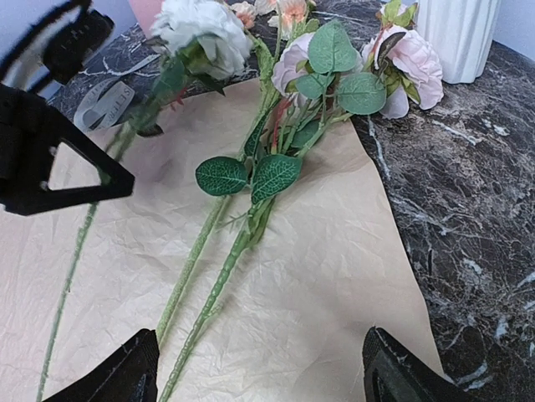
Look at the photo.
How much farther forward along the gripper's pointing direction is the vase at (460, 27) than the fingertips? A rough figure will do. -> 15 centimetres
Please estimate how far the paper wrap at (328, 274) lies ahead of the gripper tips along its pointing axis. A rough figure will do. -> 7 centimetres
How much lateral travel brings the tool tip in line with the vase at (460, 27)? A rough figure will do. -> Right 16 centimetres
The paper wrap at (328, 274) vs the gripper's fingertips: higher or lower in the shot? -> Higher
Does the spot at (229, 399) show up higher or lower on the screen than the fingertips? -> Lower
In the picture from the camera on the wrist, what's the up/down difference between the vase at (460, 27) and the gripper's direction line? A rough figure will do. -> Up 15 centimetres
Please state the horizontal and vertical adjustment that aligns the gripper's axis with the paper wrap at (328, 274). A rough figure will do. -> Right 4 centimetres, down 3 centimetres
